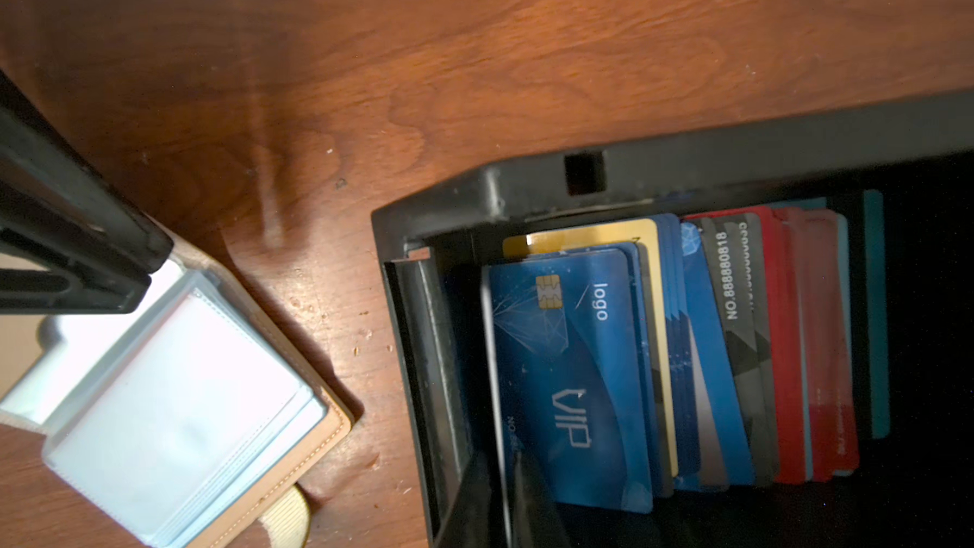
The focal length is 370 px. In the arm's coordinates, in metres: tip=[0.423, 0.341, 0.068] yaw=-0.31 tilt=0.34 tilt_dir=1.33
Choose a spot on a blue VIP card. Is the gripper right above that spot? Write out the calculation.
Blue VIP card: at (569, 375)
Spot straight below the gripper: (499, 412)
Error right in the image ≈ 0.024 m
Error up in the image ≈ 0.011 m
Image right, in the arm's axes = (cos(yaw), sin(yaw)) = (cos(-0.31), sin(-0.31)) = (0.952, -0.305)
Image up, in the arm's axes = (-sin(yaw), cos(yaw)) = (0.305, 0.952)
Move = error right × image right + error up × image up = 0.024 × (0.952, -0.305) + 0.011 × (0.305, 0.952) = (0.026, 0.003) m
Goal = tip + move = (0.423, 0.341) + (0.026, 0.003) = (0.449, 0.344) m
Length of the move = √(0.026² + 0.003²) = 0.026 m
Lined up (within 0.02 m)? 0.026 ≥ 0.02, so no
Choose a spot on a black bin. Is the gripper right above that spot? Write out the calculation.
Black bin: at (621, 171)
Spot straight below the gripper: (499, 412)
Error right in the image ≈ 0.021 m
Error up in the image ≈ 0.069 m
Image right, in the arm's axes = (cos(yaw), sin(yaw)) = (cos(-0.31), sin(-0.31)) = (0.952, -0.305)
Image up, in the arm's axes = (-sin(yaw), cos(yaw)) = (0.305, 0.952)
Move = error right × image right + error up × image up = 0.021 × (0.952, -0.305) + 0.069 × (0.305, 0.952) = (0.041, 0.059) m
Goal = tip + move = (0.423, 0.341) + (0.041, 0.059) = (0.464, 0.400) m
Length of the move = √(0.041² + 0.059²) = 0.072 m
Lined up (within 0.02 m)? 0.072 ≥ 0.02, so no
